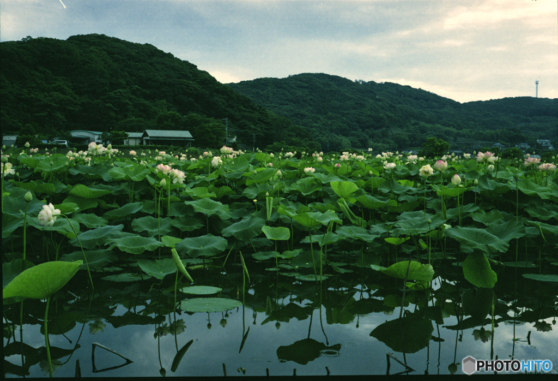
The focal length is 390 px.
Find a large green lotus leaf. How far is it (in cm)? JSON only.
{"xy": [477, 239], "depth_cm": 314.6}
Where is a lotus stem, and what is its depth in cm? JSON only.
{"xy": [47, 338], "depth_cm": 223.6}
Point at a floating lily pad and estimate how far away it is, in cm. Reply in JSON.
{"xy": [209, 304], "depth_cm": 271.2}
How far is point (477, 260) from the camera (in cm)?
291.8
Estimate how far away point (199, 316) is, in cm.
266.9
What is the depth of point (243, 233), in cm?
365.8
